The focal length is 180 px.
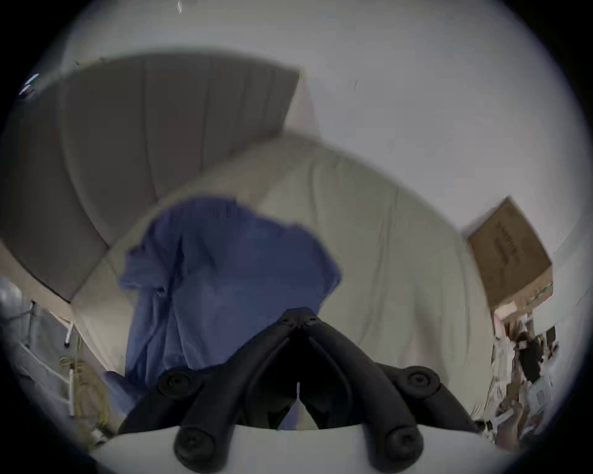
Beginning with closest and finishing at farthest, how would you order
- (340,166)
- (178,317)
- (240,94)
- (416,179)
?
(178,317), (240,94), (340,166), (416,179)

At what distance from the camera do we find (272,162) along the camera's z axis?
52.1 cm

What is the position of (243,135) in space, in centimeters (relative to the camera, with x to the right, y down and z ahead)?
(-18.6, -35.4, 52.6)

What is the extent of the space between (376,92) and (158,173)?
964 mm

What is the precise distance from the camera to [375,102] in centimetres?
65.3

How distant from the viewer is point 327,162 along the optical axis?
647 mm

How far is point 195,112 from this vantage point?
285 mm

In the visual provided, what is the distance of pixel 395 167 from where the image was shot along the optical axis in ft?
2.81

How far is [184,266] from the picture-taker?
25.0 cm

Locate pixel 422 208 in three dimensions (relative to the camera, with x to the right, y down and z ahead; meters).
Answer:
(0.660, -0.152, 0.759)

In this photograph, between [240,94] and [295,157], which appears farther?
[295,157]

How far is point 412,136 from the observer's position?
0.70 metres

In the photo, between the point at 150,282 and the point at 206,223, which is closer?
the point at 150,282

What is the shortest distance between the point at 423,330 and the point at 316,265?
1.103 feet

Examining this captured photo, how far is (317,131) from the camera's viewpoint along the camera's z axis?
87.3 centimetres

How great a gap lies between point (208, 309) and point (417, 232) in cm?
70.3

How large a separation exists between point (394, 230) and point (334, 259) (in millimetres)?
291

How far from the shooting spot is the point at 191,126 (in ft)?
0.99

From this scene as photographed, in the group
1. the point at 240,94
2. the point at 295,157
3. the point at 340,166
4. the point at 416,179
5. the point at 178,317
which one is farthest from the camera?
the point at 416,179

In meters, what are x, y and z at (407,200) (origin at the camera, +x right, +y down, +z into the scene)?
(0.530, -0.178, 0.722)

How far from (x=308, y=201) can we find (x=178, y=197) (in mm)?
320

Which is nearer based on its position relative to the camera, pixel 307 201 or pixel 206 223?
pixel 206 223

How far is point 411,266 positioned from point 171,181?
2.261 ft
